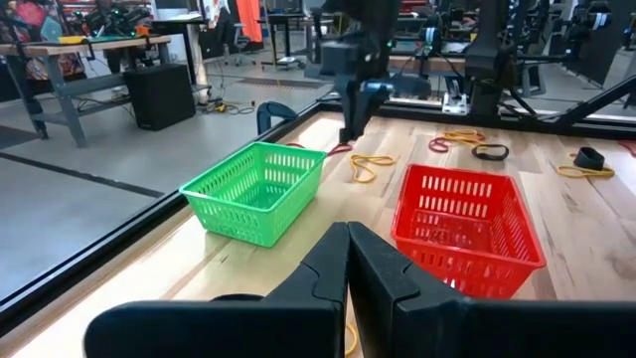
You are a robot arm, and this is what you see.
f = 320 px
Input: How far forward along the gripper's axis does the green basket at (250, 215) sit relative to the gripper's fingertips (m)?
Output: ~0.179 m.
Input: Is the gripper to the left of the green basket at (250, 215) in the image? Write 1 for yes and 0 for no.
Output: 0
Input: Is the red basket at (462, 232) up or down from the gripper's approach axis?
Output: Down.
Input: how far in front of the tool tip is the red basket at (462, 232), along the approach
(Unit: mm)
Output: ~221 mm.
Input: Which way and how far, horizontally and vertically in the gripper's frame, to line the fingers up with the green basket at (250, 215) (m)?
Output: 0.076 m left and 0.078 m down.
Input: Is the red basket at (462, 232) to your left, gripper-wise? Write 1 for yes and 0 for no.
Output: 0
